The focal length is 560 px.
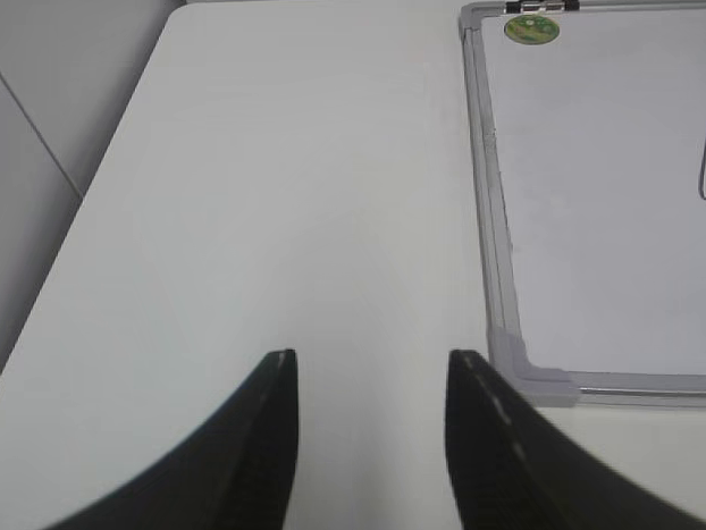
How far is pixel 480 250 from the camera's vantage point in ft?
1.36

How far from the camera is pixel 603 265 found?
395 millimetres

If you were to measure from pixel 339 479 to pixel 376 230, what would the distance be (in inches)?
7.31

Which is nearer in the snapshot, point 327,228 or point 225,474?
point 225,474

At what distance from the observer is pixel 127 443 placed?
33.0cm

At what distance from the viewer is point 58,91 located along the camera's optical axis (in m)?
0.48

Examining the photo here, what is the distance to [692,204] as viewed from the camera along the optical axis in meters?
0.43

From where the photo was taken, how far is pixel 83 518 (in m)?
0.07

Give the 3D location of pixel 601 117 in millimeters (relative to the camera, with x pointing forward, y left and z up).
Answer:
(496, -221, 132)

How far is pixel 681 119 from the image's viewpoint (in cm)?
49.0

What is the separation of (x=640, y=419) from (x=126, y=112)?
1.600 ft

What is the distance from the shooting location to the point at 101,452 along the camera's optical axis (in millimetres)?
328

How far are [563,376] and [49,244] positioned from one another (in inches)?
16.10

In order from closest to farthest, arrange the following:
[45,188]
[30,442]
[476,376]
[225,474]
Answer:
[225,474] < [476,376] < [30,442] < [45,188]

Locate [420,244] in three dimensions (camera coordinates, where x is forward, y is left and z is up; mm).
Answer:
(418, -51, 15)

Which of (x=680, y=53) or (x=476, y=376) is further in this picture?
(x=680, y=53)

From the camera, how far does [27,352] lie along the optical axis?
1.209ft

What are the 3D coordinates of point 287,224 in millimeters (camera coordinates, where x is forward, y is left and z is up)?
(434, 51, 32)

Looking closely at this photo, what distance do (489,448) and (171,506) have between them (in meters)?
0.04

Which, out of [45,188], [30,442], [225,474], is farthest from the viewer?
[45,188]

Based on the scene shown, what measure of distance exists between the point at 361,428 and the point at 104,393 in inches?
6.31

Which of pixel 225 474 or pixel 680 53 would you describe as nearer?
pixel 225 474

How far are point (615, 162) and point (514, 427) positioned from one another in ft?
1.43
